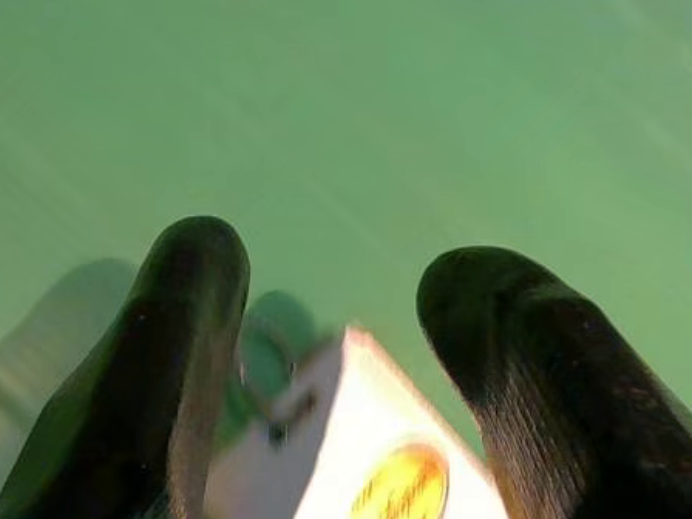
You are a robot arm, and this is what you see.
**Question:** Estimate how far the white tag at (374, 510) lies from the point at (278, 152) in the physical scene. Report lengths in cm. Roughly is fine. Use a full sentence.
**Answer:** Going straight from the point at (278, 152) to the white tag at (374, 510) covers 8 centimeters.

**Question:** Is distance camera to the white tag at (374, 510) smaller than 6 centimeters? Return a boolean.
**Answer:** false

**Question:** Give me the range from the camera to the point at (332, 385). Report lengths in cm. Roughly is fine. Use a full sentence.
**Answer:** The point at (332, 385) appears at a camera distance of 12 centimeters.

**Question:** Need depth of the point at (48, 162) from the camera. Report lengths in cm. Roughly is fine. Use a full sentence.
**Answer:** The range from the camera to the point at (48, 162) is 13 centimeters.

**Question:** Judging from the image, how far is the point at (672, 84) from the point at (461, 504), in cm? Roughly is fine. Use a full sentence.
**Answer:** Measured point to point, the point at (672, 84) and the point at (461, 504) are 19 centimeters apart.

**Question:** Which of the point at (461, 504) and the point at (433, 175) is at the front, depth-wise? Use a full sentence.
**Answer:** Looking at the point at (461, 504) and the point at (433, 175), the camera sits closer to the point at (461, 504).

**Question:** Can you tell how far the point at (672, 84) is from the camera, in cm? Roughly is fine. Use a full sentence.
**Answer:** In this image, the depth of the point at (672, 84) is roughly 24 centimeters.

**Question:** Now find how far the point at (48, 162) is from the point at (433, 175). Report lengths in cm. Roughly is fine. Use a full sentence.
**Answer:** The straight-line distance between the point at (433, 175) and the point at (48, 162) is 10 centimeters.

